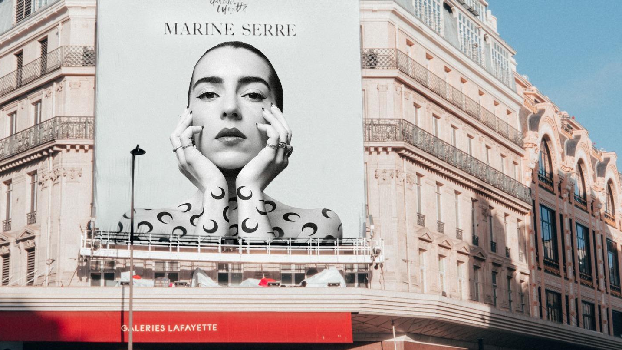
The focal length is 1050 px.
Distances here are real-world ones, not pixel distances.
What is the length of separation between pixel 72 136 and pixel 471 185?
20078mm

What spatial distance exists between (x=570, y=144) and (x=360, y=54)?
2579 cm

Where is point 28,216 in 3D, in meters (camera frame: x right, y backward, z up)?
(-12.42, -45.60, -1.83)

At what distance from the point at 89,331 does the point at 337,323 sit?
9.20 meters

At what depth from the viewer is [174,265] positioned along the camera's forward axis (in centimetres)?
4289

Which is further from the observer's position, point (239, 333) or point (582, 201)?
point (582, 201)

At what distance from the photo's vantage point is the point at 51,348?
4077 cm

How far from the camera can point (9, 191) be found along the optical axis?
1873 inches

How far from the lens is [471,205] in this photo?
53.0m

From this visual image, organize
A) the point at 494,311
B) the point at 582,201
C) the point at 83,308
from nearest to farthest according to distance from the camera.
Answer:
the point at 83,308
the point at 494,311
the point at 582,201

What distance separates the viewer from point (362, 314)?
40236 millimetres

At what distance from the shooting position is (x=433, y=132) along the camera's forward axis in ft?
168

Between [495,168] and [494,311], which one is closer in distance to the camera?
[494,311]

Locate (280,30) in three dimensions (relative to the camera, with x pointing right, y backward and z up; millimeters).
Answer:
(-1353, -46248, 6341)

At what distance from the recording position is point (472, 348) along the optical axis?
4943 cm

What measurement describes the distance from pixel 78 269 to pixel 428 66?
64.9 ft

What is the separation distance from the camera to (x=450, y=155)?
51.3m

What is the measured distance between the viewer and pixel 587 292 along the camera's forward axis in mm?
67537

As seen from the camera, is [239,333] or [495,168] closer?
[239,333]

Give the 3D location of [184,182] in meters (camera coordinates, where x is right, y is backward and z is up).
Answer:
(-5.29, -43.91, -0.30)

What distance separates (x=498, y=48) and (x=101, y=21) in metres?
26.2

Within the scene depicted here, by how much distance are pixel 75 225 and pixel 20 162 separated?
502cm

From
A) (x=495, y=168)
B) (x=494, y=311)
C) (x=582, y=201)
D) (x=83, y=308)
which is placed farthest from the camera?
(x=582, y=201)
